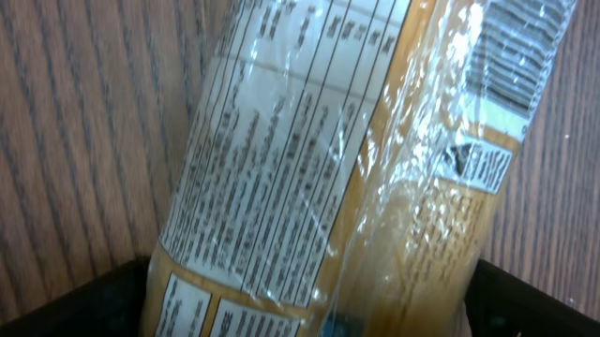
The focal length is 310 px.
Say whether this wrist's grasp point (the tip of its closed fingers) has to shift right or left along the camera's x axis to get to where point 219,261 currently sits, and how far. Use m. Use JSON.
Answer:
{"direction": "left", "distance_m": 0.017}

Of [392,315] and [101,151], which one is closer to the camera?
[392,315]

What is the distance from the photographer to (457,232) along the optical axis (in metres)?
0.07

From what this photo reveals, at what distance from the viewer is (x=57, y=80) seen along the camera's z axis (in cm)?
8.9

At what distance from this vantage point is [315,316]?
0.07 metres

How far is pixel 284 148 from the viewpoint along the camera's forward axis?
0.06 m

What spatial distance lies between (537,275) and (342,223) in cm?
9.2

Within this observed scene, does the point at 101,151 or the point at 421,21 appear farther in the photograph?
the point at 101,151

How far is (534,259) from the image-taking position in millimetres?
107

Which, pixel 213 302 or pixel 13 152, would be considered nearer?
pixel 213 302

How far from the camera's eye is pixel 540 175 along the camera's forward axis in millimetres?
103

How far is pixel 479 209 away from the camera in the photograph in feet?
0.23

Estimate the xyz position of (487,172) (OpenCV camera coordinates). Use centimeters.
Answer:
(4.2, 0.1, 6.9)

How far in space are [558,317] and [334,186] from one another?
2.05 inches

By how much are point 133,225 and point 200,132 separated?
48 millimetres

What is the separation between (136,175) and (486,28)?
0.328 feet

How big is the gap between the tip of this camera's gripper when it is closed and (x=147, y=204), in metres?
0.05

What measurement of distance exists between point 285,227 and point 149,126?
57 millimetres

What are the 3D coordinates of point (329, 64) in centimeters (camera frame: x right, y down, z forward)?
(0.5, -2.1, 6.1)

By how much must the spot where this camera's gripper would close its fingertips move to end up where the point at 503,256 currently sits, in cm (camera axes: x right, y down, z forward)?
(7.2, -0.3, 1.1)

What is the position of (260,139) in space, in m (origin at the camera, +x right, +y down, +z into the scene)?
(-0.009, -0.006, 0.063)

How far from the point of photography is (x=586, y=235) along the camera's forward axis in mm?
107

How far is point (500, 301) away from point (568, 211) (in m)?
0.06

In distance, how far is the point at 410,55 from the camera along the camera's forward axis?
0.06 metres
